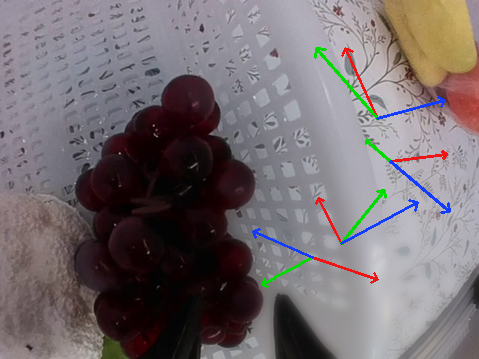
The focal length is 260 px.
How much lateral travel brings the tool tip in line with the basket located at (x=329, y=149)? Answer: 0.030 metres to the right
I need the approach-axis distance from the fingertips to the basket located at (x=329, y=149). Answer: About 0.013 metres
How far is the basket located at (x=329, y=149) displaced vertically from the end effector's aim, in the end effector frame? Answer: 0.061 metres up
